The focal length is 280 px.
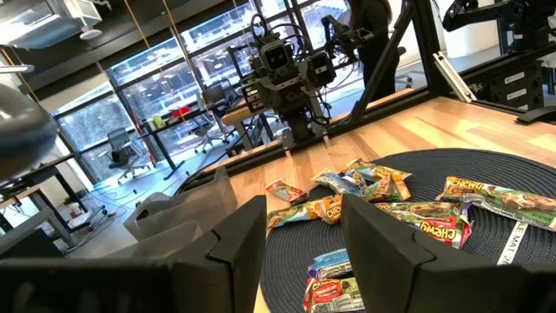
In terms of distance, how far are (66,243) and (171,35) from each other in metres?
2.936

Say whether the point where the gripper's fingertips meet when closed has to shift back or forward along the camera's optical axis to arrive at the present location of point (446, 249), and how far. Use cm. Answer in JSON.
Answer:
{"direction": "back", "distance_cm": 4.7}

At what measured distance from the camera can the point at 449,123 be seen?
561 millimetres

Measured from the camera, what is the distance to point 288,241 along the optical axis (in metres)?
0.420

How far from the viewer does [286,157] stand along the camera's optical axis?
2.480ft

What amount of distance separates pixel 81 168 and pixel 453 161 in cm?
519.6

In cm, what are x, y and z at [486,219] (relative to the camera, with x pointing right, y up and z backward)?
(23.1, -6.7, -31.0)

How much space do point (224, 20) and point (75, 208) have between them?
3.226 metres

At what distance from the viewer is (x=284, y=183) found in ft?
1.953

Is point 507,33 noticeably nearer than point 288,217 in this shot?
No

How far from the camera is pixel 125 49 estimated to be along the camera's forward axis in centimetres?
397.5

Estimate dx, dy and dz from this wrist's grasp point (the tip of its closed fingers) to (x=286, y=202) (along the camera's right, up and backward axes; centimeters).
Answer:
(0.2, -6.1, -42.3)

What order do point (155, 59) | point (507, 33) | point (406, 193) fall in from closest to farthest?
point (406, 193), point (507, 33), point (155, 59)

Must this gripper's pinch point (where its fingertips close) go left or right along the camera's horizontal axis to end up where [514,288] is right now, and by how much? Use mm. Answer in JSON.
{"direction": "right", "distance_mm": 20}

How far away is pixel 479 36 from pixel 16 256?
5.563m

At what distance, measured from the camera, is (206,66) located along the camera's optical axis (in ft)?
12.985

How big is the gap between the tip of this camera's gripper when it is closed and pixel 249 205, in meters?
0.026

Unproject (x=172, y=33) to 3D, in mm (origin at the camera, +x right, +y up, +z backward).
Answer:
(-1487, 1744, -3872)

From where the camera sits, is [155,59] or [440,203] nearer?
[440,203]

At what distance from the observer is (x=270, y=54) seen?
57.4 centimetres

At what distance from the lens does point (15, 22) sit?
3.529 m

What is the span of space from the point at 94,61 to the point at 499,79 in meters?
4.770

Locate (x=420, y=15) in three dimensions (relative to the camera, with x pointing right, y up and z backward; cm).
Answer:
(32.5, 33.4, -64.6)

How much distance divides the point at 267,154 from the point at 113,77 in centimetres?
423.3

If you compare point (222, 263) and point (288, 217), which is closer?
point (222, 263)

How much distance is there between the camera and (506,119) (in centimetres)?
48.6

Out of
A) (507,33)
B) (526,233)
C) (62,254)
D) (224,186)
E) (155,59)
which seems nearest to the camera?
(526,233)
